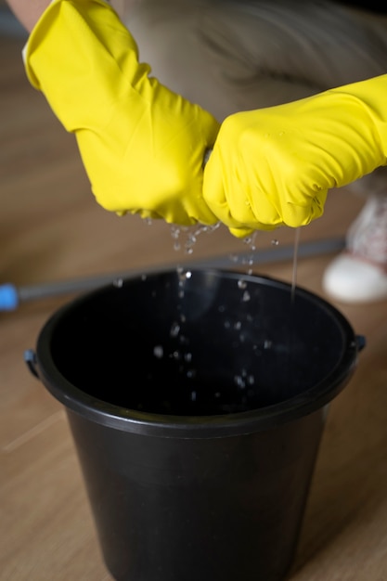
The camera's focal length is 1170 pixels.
At what distance from the camera does the bucket rim appear in meters? Number only.
Answer:
1.024
Is the surface at (383, 490) set back farther from the camera than the surface at (44, 355)? Return a boolean.
Answer:
true
How far is the surface at (111, 173) from me, looking through this camera in meters? Number only.
Answer:
1.164
What's the range from the camera to the surface at (336, 379) in meters? Number only.
Answer:
1.068
